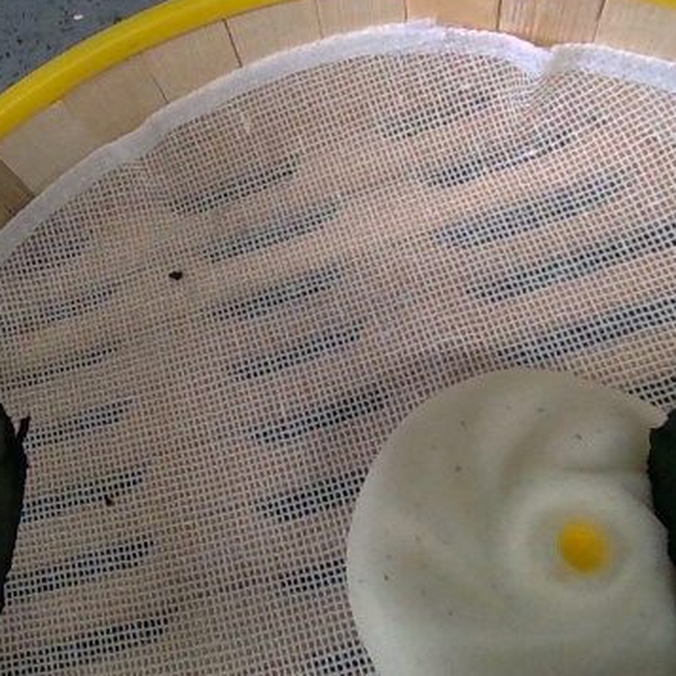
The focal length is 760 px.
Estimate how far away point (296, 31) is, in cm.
14.8
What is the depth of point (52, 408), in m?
0.15
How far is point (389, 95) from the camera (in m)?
0.15
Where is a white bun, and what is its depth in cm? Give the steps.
Location: (517, 587)
Endpoints: (352, 615), (665, 541)
Apparent span = √((665 - 352)² + (615 - 541)²) = 322 px
Actual span ≈ 4.1 cm
Depth = focal length · actual span / apparent span = 760 · 4.1 / 322 = 9.7 cm
